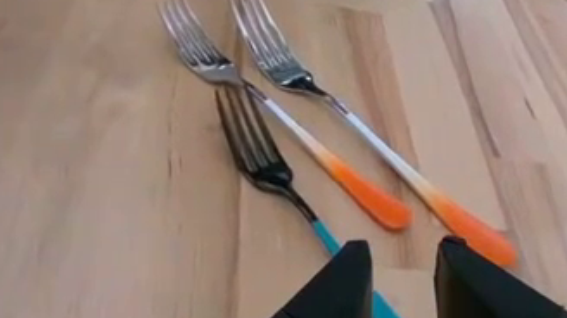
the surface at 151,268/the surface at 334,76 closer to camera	surface at 151,268
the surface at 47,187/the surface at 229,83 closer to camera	surface at 47,187
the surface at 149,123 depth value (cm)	27.5
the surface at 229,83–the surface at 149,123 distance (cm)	5.1
